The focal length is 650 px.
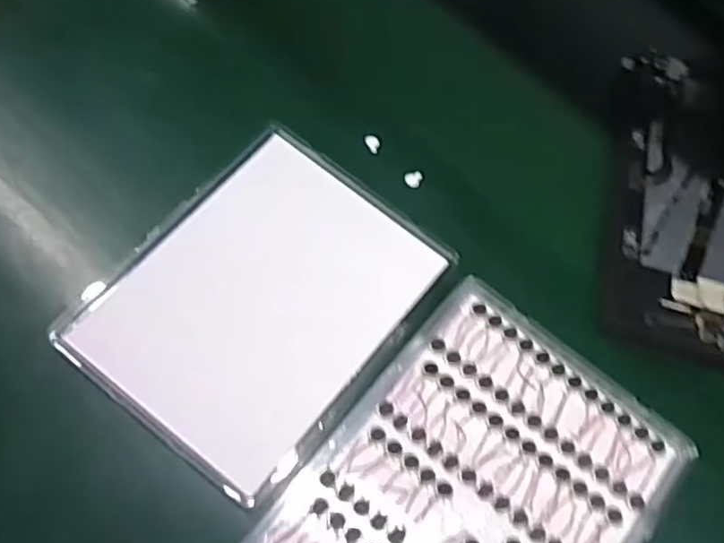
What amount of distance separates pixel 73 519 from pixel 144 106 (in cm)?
30.1

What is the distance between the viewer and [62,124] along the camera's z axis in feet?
1.566

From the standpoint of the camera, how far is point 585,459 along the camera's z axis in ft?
1.198

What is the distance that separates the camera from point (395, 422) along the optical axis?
0.366 metres

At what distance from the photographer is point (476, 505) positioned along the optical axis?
35.0 cm

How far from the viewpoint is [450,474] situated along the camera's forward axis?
35.5 centimetres

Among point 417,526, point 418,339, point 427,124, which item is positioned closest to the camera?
point 417,526

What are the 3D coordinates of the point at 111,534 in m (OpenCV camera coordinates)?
(-0.145, 0.153, 0.364)

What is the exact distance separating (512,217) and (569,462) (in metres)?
0.185

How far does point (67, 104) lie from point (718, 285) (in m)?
0.479

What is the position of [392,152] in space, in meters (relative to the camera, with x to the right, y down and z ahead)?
(0.023, -0.086, 0.487)

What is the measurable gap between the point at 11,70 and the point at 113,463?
0.305 meters

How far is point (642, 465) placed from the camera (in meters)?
0.366

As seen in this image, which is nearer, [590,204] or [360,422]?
[360,422]

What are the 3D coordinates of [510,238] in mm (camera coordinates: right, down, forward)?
(107, -22, 467)

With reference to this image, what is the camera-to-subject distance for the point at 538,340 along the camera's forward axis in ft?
1.292

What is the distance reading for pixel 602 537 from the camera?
1.137ft

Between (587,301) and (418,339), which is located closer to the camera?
(418,339)

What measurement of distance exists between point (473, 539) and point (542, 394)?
0.312 ft

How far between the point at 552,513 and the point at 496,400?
70mm

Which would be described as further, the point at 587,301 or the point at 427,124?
the point at 427,124

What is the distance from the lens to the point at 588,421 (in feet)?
1.231

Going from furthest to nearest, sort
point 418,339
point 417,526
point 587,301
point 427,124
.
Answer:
1. point 427,124
2. point 587,301
3. point 418,339
4. point 417,526
